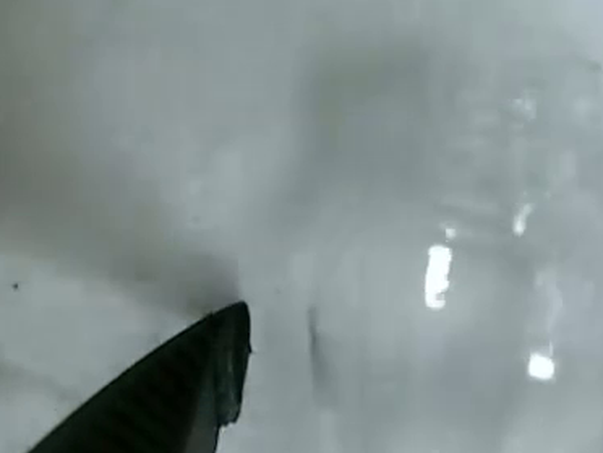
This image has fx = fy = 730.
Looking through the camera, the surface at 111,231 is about 4.9 inches away.
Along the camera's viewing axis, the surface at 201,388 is 4.3 inches out.
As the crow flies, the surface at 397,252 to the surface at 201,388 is 1.5 inches.
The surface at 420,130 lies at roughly 4.4 inches from the camera.
